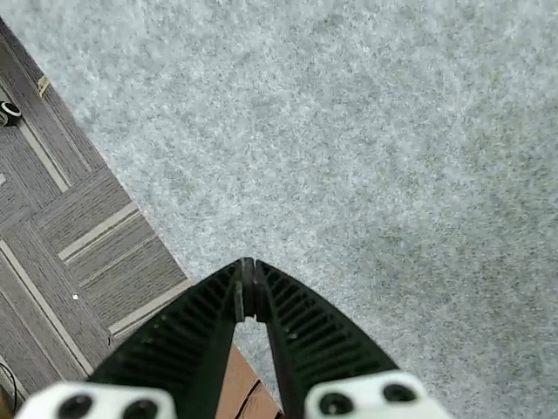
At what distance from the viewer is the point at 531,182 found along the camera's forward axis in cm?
18.5

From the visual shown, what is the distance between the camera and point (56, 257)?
975 millimetres

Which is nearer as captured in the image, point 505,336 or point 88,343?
point 505,336

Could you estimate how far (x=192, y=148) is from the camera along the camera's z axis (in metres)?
0.207

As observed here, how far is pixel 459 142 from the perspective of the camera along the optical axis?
0.186 meters

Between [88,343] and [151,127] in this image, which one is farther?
[88,343]

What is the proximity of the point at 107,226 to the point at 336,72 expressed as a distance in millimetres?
857

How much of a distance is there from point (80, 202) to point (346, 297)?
87.2 cm

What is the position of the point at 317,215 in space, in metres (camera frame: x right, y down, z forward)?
(0.025, 0.005, 0.203)

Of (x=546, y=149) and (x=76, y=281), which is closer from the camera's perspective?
(x=546, y=149)

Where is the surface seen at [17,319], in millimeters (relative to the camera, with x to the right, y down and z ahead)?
(-653, 296, 1036)

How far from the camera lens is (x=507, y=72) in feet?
0.583

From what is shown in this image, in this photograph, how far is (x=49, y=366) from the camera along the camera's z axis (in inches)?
41.07

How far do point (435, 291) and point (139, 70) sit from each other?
18.7 cm

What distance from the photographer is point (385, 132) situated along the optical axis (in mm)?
191

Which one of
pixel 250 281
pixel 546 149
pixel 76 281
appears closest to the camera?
pixel 250 281

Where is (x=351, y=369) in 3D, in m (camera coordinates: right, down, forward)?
(0.017, 0.034, 0.083)

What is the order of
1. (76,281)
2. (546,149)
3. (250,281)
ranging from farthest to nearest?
(76,281), (546,149), (250,281)

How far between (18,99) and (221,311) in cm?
102.4

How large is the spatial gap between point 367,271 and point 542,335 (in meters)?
0.090

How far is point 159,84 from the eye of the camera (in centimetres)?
20.3

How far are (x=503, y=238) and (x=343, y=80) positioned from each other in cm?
10.7

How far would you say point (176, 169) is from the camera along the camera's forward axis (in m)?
0.210
